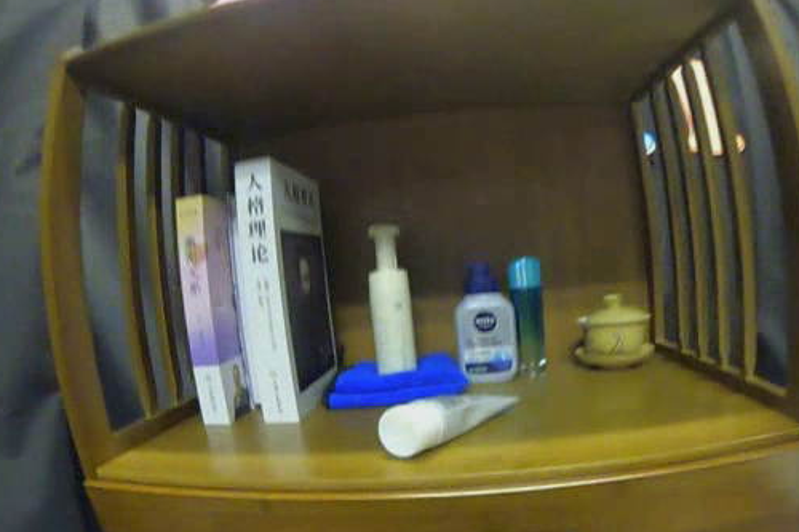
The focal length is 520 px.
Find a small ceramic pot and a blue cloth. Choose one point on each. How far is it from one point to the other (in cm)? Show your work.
Small ceramic pot: at (619, 325), depth ≈ 51.3 cm
Blue cloth: at (363, 389), depth ≈ 47.6 cm
Difference across the image ≈ 26.1 cm
Depth difference = 51.3 - 47.6 = 3.7 cm
Distance = sqrt(difference across the image^2 + depth difference^2) = sqrt(26.1^2 + 3.7^2) = 26.4 cm
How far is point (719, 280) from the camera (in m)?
0.420
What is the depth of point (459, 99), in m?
0.551
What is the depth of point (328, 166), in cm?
61.2
